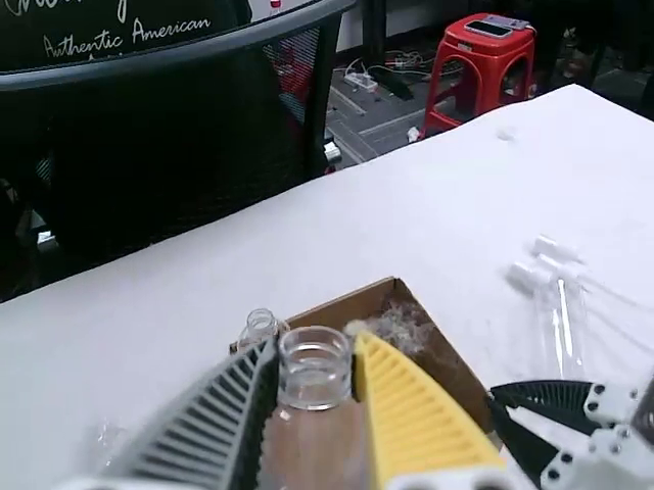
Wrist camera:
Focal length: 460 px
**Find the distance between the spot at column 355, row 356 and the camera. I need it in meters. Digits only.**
0.129

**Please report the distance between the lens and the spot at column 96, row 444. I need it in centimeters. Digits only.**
37.6

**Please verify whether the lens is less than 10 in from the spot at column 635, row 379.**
nope

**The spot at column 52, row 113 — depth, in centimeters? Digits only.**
52.3

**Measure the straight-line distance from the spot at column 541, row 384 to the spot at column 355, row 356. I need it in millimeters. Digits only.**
207

